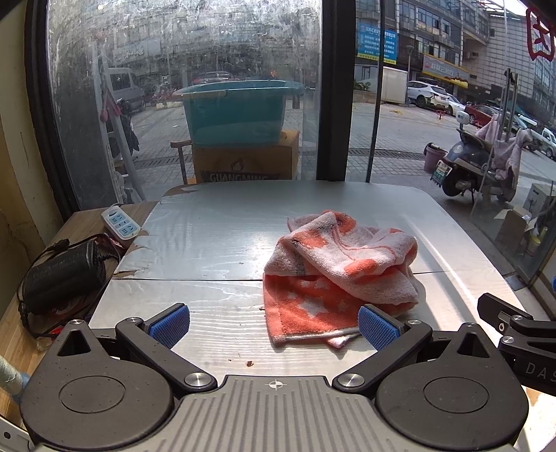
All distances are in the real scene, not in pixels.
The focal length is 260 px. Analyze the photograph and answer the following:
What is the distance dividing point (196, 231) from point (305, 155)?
1.202ft

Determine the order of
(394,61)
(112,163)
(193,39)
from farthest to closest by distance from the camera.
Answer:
(394,61) → (112,163) → (193,39)

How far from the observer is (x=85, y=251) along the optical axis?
35.0 centimetres

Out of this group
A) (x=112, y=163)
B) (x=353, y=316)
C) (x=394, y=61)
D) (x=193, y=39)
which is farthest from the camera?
(x=394, y=61)

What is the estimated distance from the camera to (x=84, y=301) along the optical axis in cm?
33.7

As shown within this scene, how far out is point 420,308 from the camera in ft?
0.990

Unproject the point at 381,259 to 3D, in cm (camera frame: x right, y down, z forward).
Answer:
(12.8, 1.9, 29.7)

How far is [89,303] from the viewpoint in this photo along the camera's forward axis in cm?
33.0

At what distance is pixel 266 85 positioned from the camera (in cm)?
52.1

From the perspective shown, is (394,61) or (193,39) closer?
(193,39)

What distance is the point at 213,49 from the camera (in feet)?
1.470

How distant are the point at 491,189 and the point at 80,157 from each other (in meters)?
3.141

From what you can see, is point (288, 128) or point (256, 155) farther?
point (256, 155)

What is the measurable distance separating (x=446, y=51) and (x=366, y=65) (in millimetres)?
5898

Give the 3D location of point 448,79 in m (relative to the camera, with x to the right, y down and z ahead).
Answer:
(3.731, -3.537, 3.848)

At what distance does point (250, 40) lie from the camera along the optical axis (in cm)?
44.2

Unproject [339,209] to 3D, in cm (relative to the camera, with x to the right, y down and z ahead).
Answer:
(12.6, -6.7, 50.2)

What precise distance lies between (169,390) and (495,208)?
2848 millimetres

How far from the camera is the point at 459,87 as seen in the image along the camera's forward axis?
148.77 inches

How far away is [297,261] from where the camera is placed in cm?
33.0

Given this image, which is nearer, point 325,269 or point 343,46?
point 325,269

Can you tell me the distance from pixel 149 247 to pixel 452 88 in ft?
21.024

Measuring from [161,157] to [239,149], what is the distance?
0.708ft
